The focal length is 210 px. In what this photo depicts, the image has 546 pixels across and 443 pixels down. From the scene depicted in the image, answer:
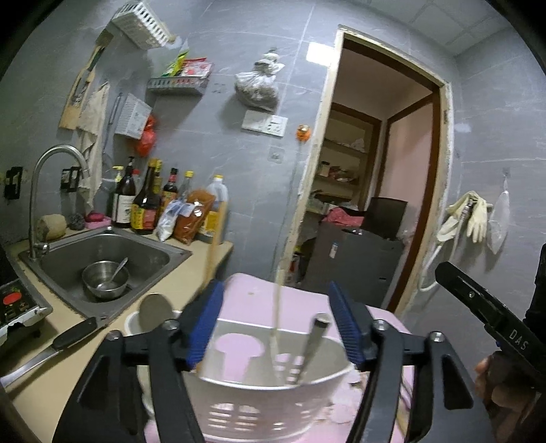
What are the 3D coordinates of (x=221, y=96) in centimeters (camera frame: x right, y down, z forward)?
(-22.4, -56.3, 73.7)

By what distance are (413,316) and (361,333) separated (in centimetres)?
119.2

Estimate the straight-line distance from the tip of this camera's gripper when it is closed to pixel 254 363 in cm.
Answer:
11.5

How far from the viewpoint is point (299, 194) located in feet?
2.70

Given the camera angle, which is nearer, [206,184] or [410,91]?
[206,184]

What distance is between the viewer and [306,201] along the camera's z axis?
0.84 m

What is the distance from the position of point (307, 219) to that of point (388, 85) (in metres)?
1.64

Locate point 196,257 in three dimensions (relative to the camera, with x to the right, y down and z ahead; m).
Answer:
(-0.233, 0.081, 0.595)

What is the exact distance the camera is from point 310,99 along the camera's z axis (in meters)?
0.75

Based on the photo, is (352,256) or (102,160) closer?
(102,160)

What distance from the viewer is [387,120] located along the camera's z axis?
178.7cm

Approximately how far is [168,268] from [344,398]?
1.500 ft

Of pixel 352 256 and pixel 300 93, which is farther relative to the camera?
pixel 352 256

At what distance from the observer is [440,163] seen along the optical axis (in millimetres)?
817

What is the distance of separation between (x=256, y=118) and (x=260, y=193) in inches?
12.27

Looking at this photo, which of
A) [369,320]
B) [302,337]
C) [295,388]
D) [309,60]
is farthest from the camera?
[309,60]

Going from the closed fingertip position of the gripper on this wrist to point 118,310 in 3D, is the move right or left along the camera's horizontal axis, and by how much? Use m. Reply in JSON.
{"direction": "left", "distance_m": 0.253}

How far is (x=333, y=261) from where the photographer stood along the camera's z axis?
1.29 metres

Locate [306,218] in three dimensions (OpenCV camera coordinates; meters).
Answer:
(0.330, -0.119, 2.101)

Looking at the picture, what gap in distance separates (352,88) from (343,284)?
1.97 m

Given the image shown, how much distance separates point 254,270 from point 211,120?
0.66 meters

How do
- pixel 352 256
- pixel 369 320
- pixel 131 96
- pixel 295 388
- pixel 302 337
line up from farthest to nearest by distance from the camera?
pixel 352 256 → pixel 131 96 → pixel 302 337 → pixel 295 388 → pixel 369 320

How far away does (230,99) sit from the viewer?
74.0cm

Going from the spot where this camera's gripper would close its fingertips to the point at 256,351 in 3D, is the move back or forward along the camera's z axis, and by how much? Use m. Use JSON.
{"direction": "forward", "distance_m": 0.158}

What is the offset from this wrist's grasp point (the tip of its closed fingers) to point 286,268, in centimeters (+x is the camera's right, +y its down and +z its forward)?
(5.3, 12.7, 74.7)

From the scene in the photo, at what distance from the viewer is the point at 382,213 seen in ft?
4.80

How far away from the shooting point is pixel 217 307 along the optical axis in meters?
0.11
